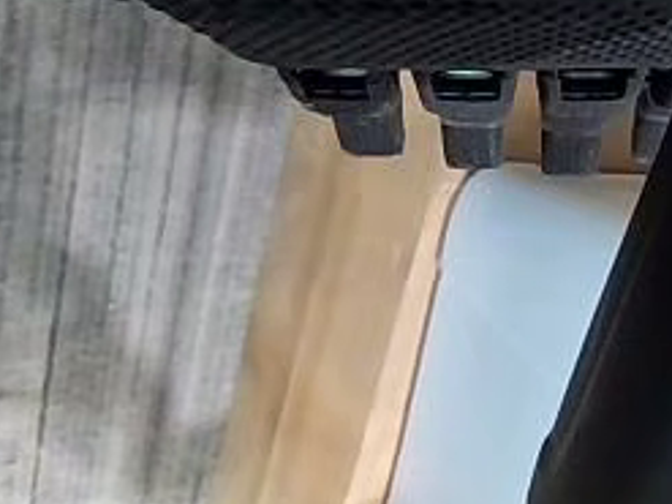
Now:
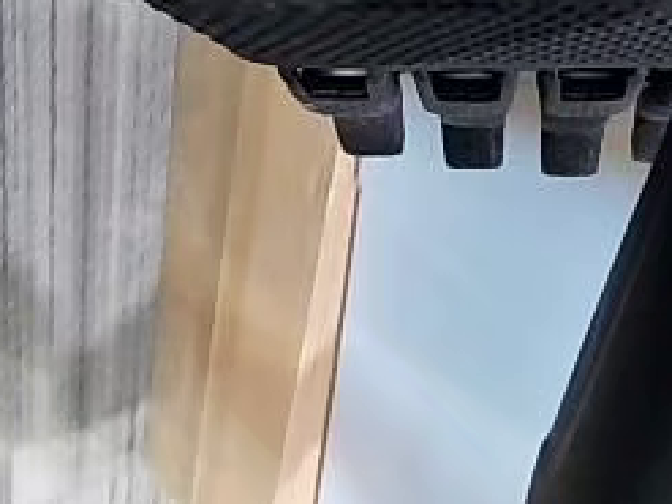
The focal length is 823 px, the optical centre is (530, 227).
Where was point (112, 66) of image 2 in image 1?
[228, 148]
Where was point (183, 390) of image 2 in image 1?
[248, 466]
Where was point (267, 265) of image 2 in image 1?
[342, 342]
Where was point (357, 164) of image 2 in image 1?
[439, 247]
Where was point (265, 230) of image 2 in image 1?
[344, 307]
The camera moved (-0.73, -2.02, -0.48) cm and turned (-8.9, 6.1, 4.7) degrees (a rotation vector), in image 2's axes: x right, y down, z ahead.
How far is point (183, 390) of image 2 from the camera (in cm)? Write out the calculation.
In image 1: (248, 466)
Lens distortion: small
Corrected for the turn = (248, 466) rotated by (8.9, -6.1, -4.7) degrees = (174, 365)
Disparity in y = 365 - 390 = -25 px
Pixels from centre = 365 - 227 = 138 px
Depth = (focal length × move down - pixels from centre × move ahead) / disparity = (823 × (-2.02) - 138 × (-0.48)) / (-25) = (-1662.46 - (-66.24)) / (-25) = -1596.22 / (-25) = 63.8 cm
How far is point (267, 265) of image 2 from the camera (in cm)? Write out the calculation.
In image 1: (342, 342)
Lens distortion: small
Corrected for the turn = (342, 342) rotated by (8.9, -6.1, -4.7) degrees = (255, 234)
Disparity in y = 234 - 265 = -31 px
Pixels from centre = 234 - 227 = 7 px
Depth = (focal length × move down - pixels from centre × move ahead) / disparity = (823 × (-2.02) - 7 × (-0.48)) / (-31) = (-1662.46 - (-3.36)) / (-31) = -1659.1 / (-31) = 53.5 cm
